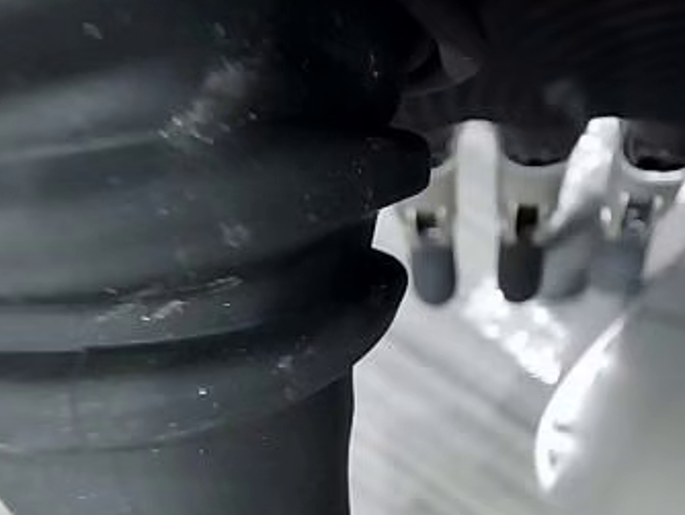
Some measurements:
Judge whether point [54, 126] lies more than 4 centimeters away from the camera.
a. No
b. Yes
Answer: b.
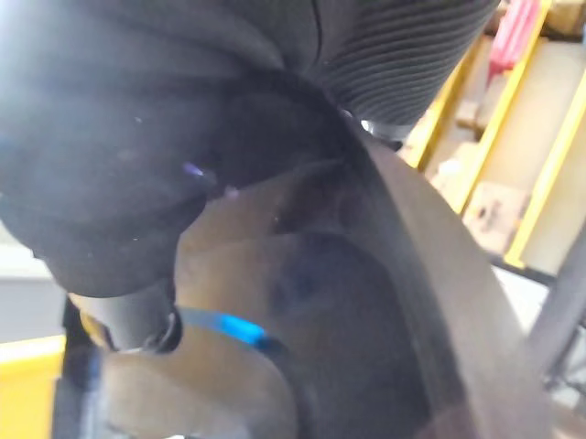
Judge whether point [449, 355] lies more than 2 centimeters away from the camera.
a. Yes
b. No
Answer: a.
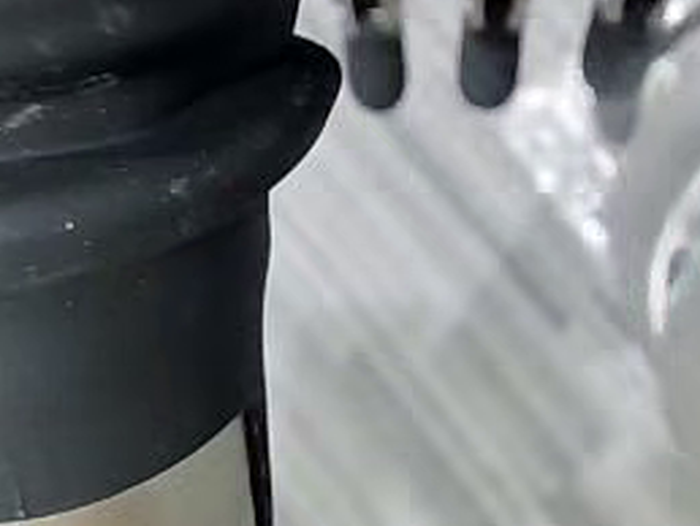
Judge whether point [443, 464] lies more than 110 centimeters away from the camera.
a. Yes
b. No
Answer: b.
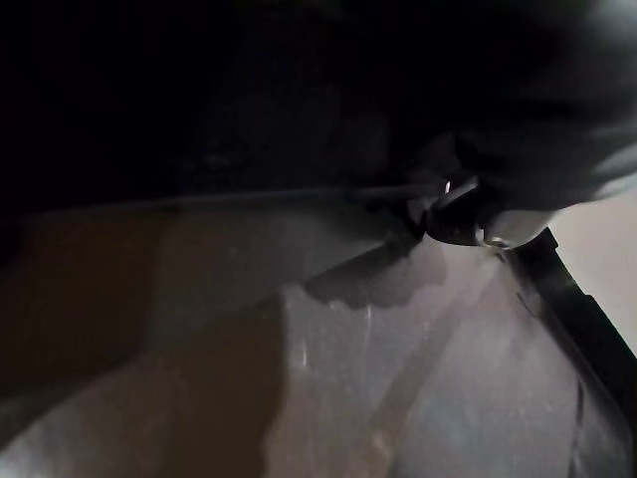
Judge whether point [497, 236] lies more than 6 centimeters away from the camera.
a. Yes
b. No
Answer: a.
